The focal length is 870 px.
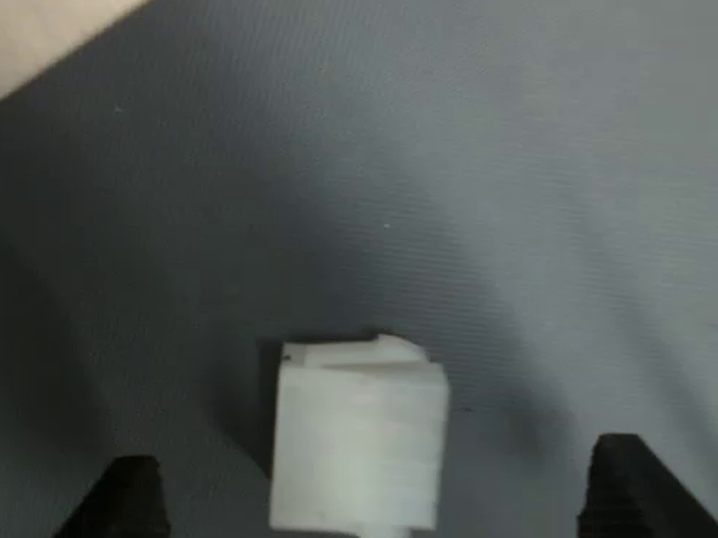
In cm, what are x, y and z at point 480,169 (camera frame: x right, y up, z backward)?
(1.7, 1.4, -12.6)

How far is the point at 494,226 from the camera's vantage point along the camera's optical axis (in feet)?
0.42

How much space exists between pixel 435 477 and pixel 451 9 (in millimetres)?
66

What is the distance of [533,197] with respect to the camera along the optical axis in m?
0.13

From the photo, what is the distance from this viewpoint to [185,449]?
0.14m

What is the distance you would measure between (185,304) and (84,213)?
0.064 ft

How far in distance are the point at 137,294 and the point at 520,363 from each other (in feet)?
0.19

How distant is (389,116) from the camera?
0.12m

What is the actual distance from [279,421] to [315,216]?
3.0 cm

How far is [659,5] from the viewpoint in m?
0.12

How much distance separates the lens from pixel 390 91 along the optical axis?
0.12 meters

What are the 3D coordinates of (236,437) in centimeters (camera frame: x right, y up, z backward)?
(-1.9, -2.6, -13.6)

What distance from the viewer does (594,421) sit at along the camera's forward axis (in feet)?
0.45

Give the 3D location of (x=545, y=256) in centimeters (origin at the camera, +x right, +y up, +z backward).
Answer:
(2.7, 0.2, -13.0)

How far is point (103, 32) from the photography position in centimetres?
12.1

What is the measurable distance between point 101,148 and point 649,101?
0.08 metres

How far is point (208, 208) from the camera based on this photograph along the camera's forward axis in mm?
127
